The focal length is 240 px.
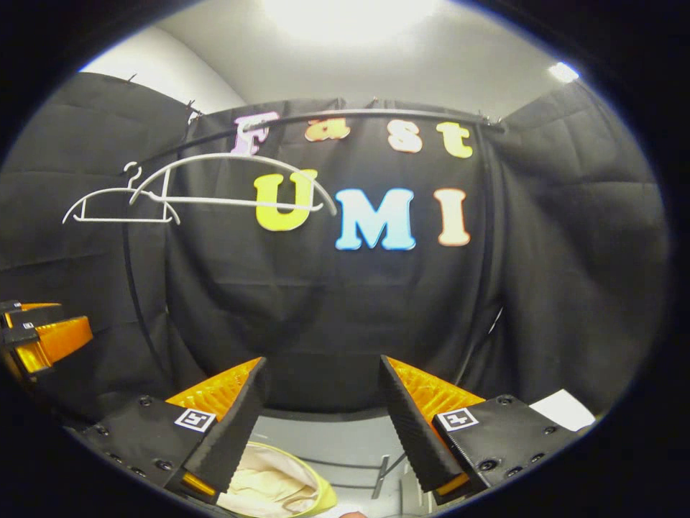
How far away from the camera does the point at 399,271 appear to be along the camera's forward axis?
95.2cm

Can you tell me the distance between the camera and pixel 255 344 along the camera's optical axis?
0.916m

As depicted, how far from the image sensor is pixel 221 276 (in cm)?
91.8

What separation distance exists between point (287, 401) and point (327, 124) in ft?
5.375

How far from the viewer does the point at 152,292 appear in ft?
2.556

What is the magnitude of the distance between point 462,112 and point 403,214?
3.040 feet

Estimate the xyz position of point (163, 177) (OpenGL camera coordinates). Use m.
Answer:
(-0.939, 0.504, -0.849)

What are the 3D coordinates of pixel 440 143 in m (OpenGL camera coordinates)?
(0.512, 0.681, -0.984)

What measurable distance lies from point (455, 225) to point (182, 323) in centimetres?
140.4

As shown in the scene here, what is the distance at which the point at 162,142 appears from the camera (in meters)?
0.776

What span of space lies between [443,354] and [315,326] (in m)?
0.624

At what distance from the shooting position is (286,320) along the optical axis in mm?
932

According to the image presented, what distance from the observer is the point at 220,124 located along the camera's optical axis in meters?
0.988

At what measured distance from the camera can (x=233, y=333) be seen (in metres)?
0.907

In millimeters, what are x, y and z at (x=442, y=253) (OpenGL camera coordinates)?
(431, 29, -948)

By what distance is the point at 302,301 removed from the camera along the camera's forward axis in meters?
0.941

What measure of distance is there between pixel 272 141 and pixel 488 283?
1307 millimetres

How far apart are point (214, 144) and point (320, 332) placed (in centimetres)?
124.7
